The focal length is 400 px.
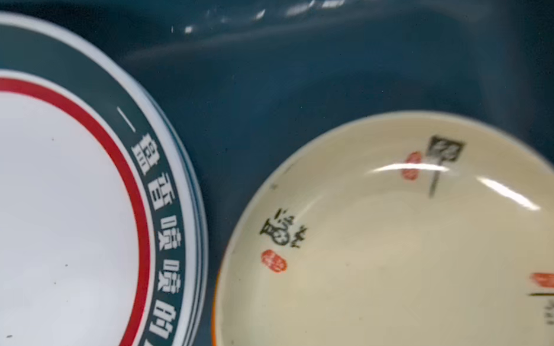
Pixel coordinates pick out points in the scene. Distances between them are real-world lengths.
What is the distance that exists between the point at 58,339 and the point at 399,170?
0.155 metres

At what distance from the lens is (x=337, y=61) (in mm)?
193

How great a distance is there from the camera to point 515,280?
6.49 inches

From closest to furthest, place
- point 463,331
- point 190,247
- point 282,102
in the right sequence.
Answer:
point 190,247
point 463,331
point 282,102

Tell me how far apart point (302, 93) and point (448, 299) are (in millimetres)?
106

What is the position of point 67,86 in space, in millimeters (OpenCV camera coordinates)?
(-85, -32, 163)

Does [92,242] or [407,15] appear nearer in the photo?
[92,242]

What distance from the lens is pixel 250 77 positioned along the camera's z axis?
7.58 inches

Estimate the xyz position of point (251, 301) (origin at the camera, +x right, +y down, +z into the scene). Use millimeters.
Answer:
(-11, 51, 160)

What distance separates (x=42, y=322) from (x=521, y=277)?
7.79 inches

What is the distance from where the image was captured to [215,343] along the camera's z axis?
0.495 ft

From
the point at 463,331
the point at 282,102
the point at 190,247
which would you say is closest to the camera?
the point at 190,247

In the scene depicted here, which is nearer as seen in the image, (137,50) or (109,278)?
(109,278)

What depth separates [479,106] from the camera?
0.617 ft

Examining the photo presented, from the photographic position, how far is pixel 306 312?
165 mm

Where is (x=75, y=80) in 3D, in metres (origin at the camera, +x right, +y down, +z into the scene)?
(-0.081, -0.034, 0.162)

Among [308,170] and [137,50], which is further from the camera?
[137,50]

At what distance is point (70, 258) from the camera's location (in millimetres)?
157

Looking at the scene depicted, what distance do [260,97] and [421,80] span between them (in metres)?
0.073

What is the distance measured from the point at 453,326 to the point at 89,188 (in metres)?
0.160

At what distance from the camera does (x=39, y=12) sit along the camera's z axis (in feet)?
0.577

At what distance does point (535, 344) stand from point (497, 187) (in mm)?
62

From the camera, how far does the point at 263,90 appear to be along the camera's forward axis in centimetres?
19.2
